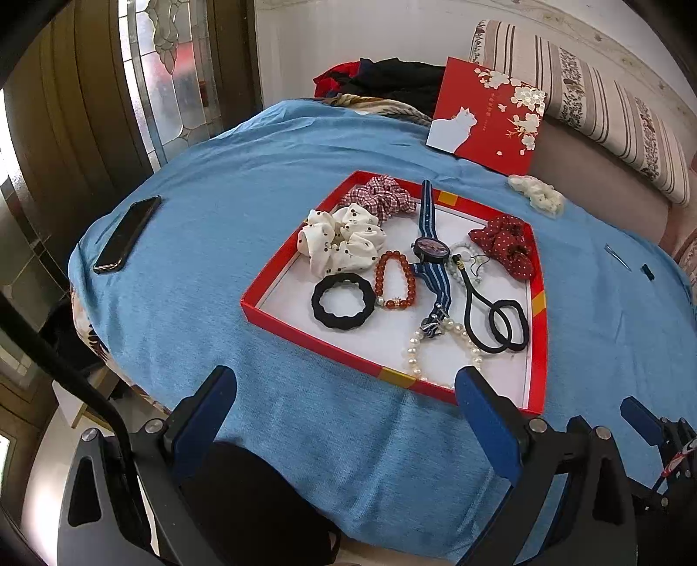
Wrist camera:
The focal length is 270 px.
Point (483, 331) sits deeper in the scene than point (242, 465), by 6.7 centimetres.
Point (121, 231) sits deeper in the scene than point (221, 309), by 7.1 centimetres.
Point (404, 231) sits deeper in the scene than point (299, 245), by 5.2 centimetres.
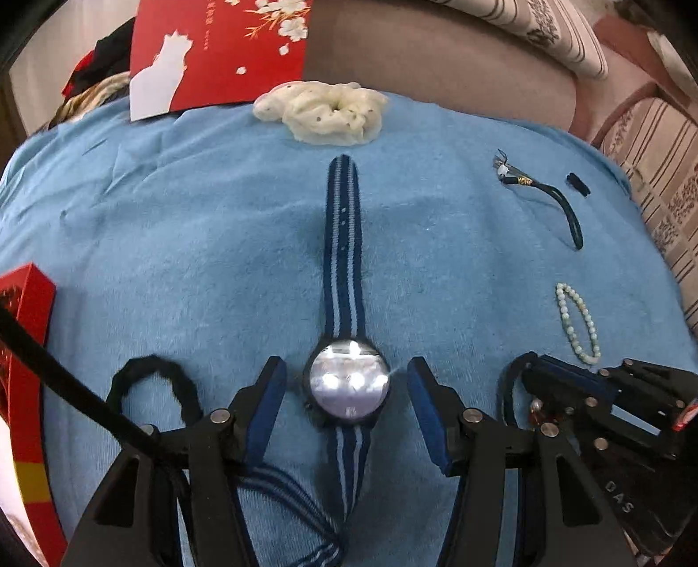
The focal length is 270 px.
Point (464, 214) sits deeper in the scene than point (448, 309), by 3.7 centimetres.
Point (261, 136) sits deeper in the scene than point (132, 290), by 8.3 centimetres.
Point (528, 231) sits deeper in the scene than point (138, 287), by 6.8 centimetres.
